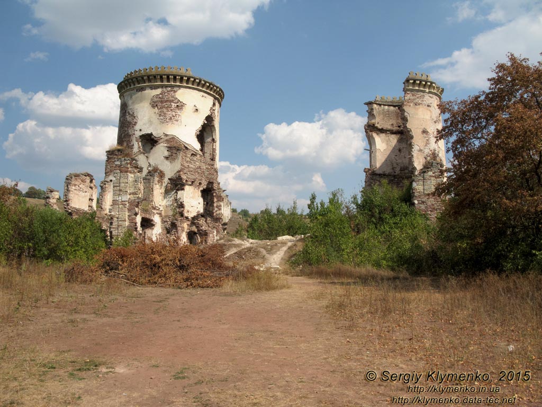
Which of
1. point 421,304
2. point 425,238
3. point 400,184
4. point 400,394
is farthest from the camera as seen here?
point 400,184

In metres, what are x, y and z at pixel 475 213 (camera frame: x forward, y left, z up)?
(10.06, -4.75, -0.24)

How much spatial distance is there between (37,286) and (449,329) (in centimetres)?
851

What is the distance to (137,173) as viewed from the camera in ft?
60.7

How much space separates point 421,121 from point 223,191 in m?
12.6

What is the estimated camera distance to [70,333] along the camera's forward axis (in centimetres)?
617

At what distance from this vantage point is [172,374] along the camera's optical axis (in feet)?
14.8

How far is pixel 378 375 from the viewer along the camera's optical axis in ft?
14.4

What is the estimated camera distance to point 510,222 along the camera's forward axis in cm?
995

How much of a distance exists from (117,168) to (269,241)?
9170 millimetres

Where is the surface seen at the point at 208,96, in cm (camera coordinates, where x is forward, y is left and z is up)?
(2391, 347, 589)

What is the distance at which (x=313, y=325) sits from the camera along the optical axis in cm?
680

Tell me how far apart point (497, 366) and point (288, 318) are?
11.6 ft

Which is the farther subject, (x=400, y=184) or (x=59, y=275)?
(x=400, y=184)

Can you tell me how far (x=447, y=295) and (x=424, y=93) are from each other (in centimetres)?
2056

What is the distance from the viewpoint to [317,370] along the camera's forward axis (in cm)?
459

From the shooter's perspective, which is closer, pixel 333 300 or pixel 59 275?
pixel 333 300

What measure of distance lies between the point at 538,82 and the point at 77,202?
17.4m

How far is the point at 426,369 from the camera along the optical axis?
4543 millimetres

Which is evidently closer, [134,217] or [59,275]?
[59,275]

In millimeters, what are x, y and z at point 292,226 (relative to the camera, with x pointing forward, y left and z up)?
(33906, -1721, -1763)

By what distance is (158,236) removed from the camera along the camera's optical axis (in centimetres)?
2014

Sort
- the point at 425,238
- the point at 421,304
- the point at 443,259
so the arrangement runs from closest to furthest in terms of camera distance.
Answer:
the point at 421,304
the point at 443,259
the point at 425,238
